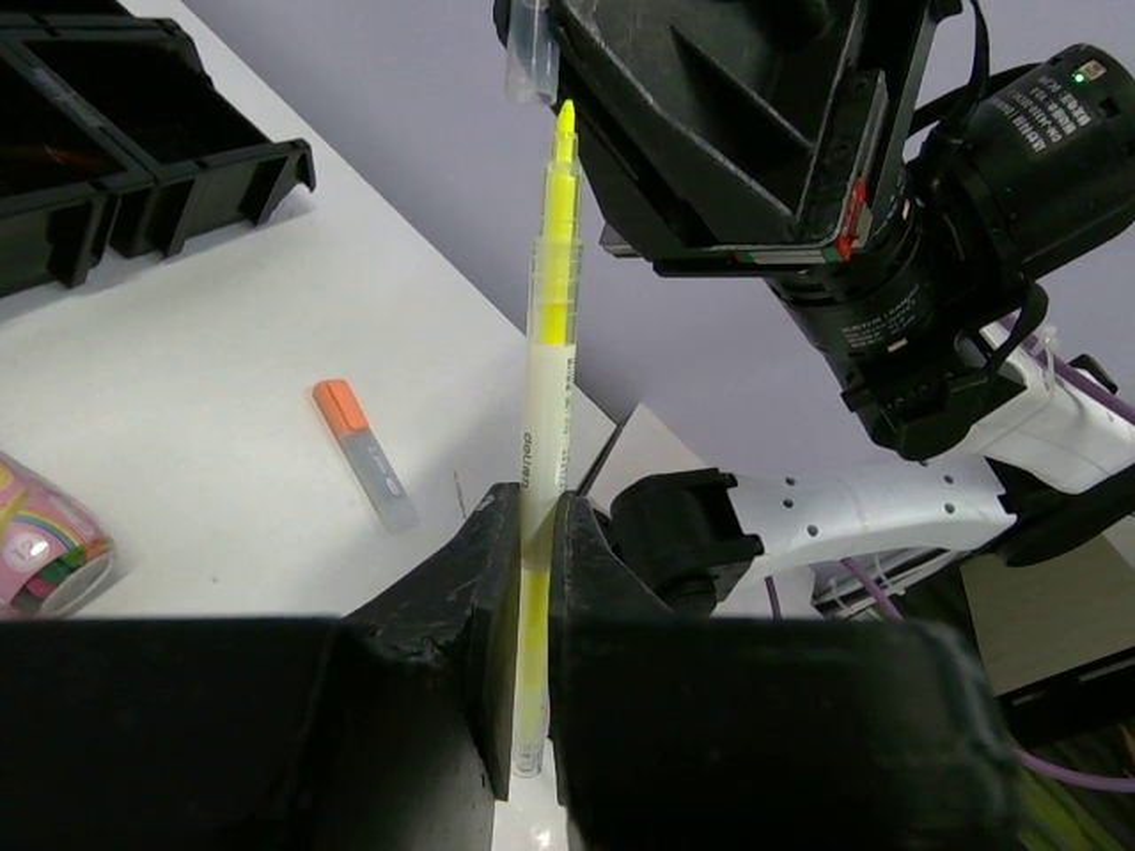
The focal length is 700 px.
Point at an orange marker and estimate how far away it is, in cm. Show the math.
Location: (332, 394)
Endpoints: (326, 381), (406, 529)
Size in pixels = √((406 - 326)² + (529 - 381)²) = 168 px
Physical size ≈ 11.4 cm
Distance from the camera = focal length · physical size / size in pixels = 700 · 11.4 / 168 = 47.5 cm
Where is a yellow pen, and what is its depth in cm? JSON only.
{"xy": [557, 252], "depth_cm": 13.2}
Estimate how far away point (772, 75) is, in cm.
17.6
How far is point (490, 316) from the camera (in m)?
0.68
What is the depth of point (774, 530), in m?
0.42
